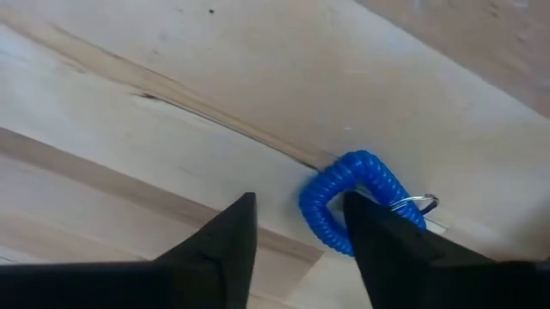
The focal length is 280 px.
deeper of the spot at pixel 65,245 and the spot at pixel 196,41	the spot at pixel 65,245
the spot at pixel 157,185 camera distance	3.8 in
proximity winner the spot at pixel 280,290 vs the spot at pixel 458,205	the spot at pixel 458,205
